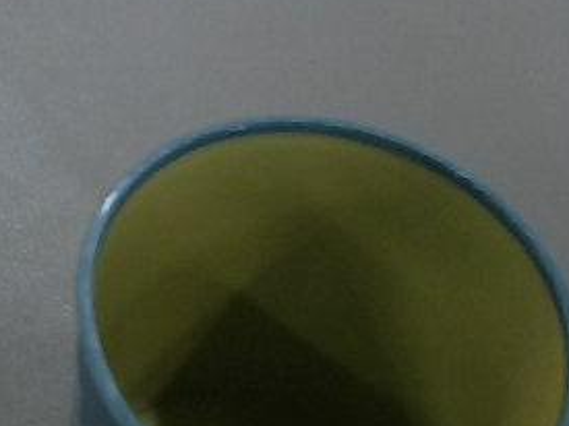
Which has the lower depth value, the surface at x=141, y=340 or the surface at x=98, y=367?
The surface at x=98, y=367.
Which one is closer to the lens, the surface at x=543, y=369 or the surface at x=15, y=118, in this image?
The surface at x=543, y=369.
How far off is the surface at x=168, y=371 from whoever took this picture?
About 0.224 m.
